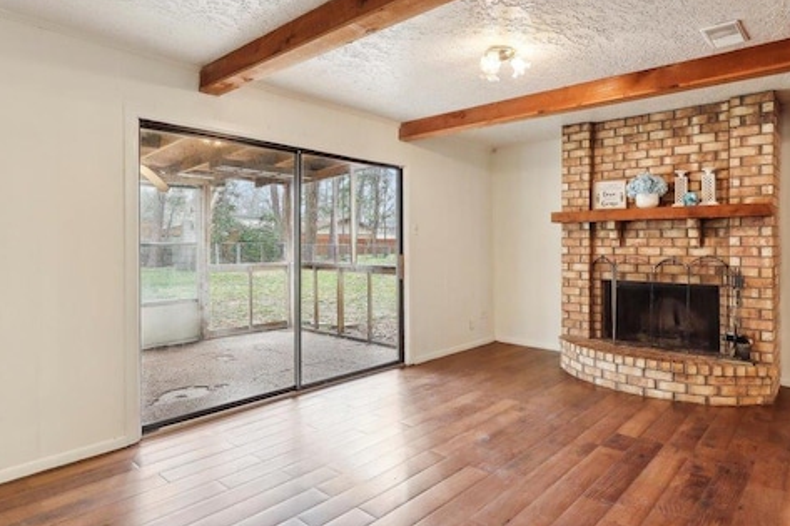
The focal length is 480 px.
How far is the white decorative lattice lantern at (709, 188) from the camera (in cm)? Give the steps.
Edges: (708, 167), (708, 205)
Physical size ≈ 31.8 cm
Size in the image = 205 − 167 = 38 px
Depth = focal length × physical size / size in the image = 480 × 31.8 / 38 = 401.7 cm
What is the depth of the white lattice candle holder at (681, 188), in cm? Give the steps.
Edges: (681, 170), (681, 206)
Physical size ≈ 31.6 cm
Size in the image = 206 − 170 = 36 px
Depth = focal length × physical size / size in the image = 480 × 31.6 / 36 = 421.3 cm
